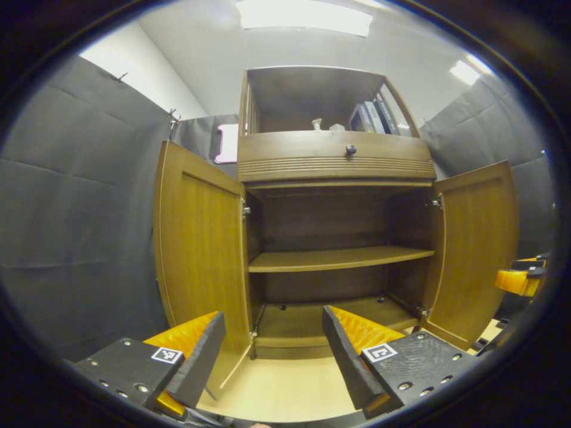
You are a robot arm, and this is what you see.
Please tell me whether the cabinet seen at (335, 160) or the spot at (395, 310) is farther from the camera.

the spot at (395, 310)

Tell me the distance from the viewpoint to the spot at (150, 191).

87.5 cm

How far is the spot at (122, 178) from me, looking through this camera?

68.2 cm

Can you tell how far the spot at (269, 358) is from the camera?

44.5 cm

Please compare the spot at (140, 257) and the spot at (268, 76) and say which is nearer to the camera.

the spot at (268, 76)

